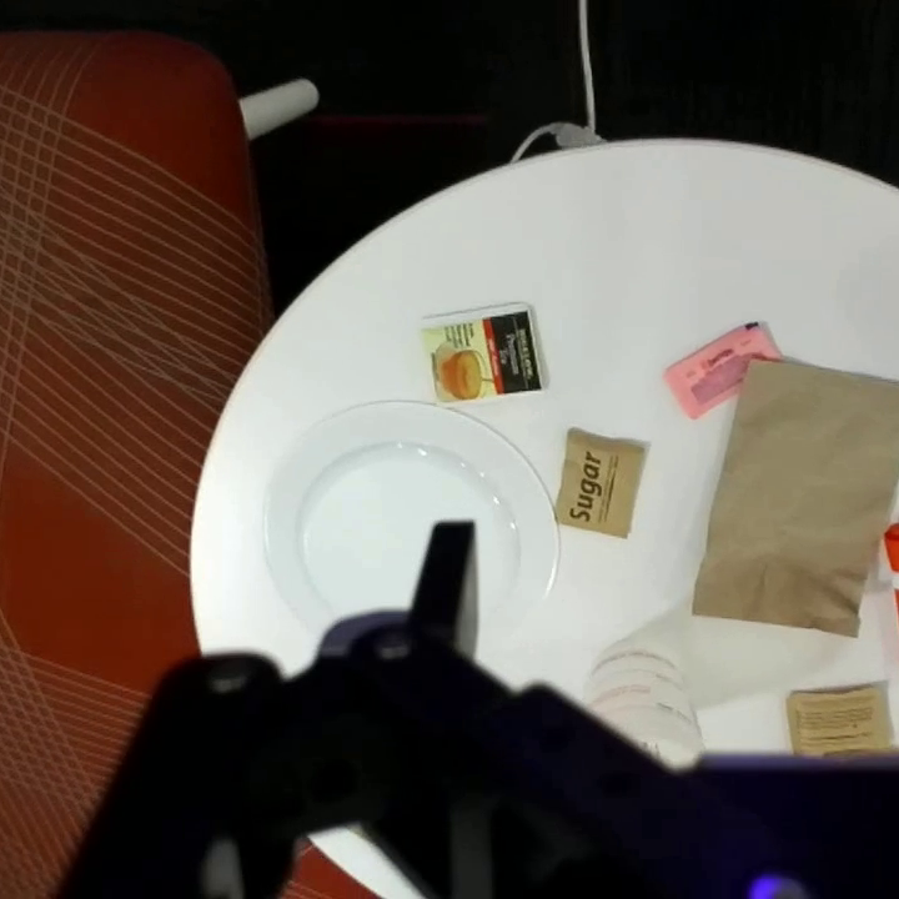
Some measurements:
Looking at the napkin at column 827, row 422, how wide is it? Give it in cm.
11cm
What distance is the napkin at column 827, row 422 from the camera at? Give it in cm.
53cm
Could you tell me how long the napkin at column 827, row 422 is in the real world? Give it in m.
0.16m
